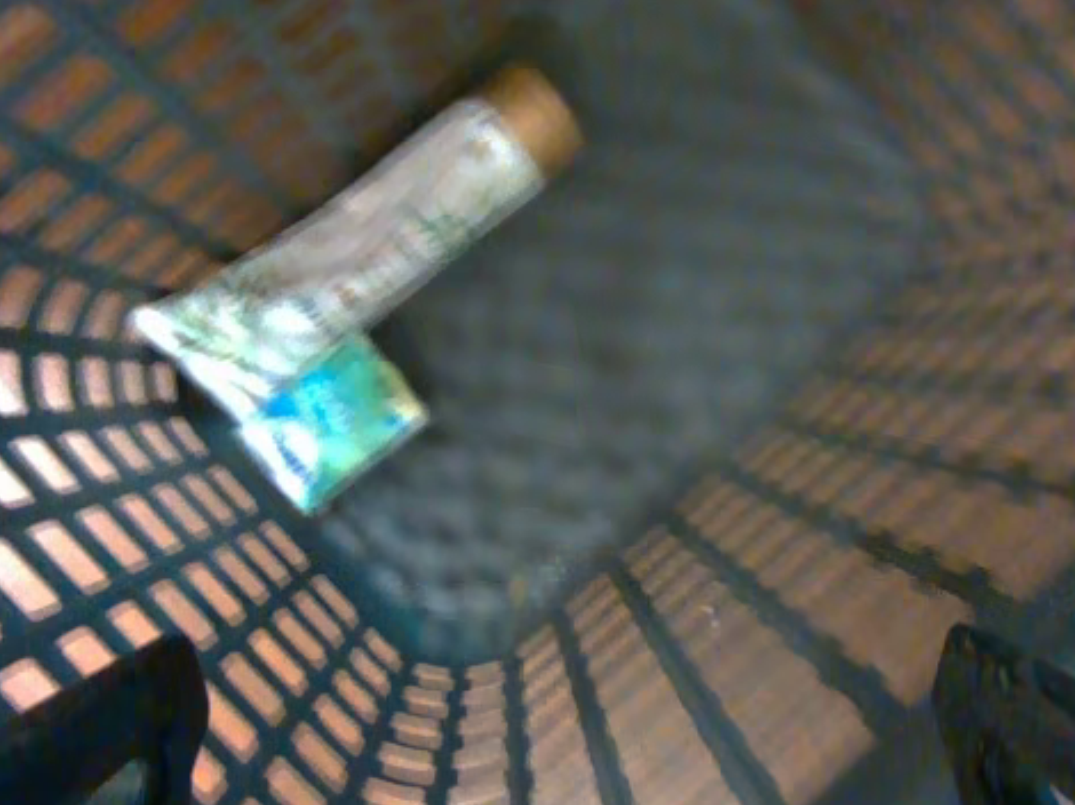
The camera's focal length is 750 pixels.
Does the teal packet measure less than 20 mm from side to side? Write 1 for yes and 0 for no. 0
Estimate how far from the lens the gold cap is. (Unit: millimetres) 331
How long do you think the gold cap is in millimetres? 50
The gold cap — how wide is it in reality in millimetres? 28
Between the teal packet @ 348,415 and the gold cap @ 520,94, what's the distance in millimetres? 164
